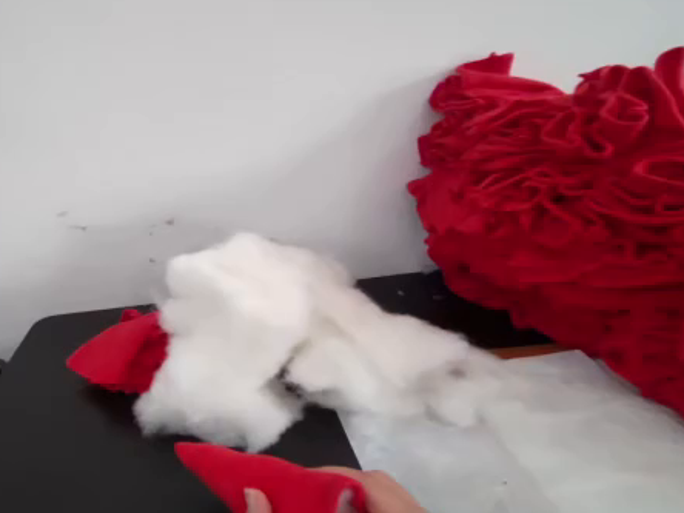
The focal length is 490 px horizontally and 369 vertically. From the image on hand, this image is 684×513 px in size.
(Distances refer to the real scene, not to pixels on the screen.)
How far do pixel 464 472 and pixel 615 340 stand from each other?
0.710 feet

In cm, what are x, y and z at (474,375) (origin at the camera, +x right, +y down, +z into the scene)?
(12.3, 15.4, 49.6)

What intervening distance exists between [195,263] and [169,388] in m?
0.16

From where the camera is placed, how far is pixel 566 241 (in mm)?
469

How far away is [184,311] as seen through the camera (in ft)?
1.39

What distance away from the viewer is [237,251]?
1.497 feet

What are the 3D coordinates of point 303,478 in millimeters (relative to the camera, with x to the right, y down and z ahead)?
(-23, 176, 281)

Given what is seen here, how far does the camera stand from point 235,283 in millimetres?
416

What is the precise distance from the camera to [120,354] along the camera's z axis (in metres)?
0.49

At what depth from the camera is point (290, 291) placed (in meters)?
0.43

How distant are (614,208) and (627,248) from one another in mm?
45

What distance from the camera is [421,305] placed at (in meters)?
0.70

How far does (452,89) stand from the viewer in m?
0.62

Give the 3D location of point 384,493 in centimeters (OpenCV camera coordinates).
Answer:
(2.4, 18.7, 28.9)

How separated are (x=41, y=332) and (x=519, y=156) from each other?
2.120 feet

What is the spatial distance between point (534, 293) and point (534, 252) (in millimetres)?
80

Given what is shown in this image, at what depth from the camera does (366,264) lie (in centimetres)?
75.1
